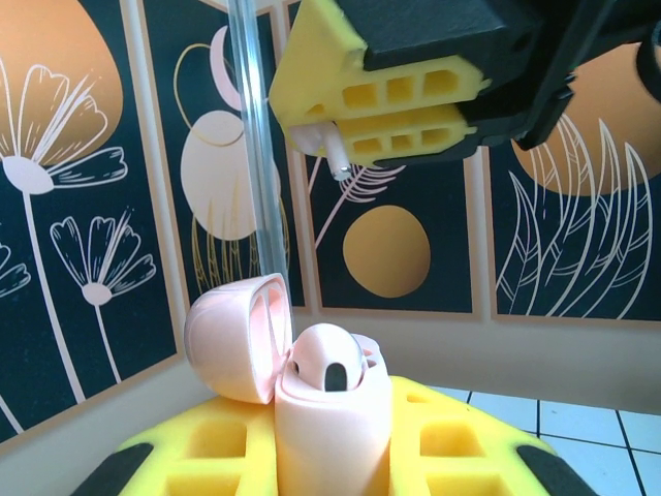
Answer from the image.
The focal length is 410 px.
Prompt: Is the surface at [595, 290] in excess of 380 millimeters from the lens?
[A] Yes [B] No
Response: [A] Yes

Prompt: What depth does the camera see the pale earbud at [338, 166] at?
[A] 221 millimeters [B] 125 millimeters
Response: [B] 125 millimeters

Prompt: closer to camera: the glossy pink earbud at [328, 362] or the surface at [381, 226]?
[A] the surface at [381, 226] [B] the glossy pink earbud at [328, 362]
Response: [B] the glossy pink earbud at [328, 362]

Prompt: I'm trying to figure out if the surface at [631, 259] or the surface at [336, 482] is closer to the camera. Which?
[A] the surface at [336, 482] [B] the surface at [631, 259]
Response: [A] the surface at [336, 482]

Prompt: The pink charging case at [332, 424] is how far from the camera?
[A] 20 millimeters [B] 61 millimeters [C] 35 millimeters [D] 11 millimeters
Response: [B] 61 millimeters

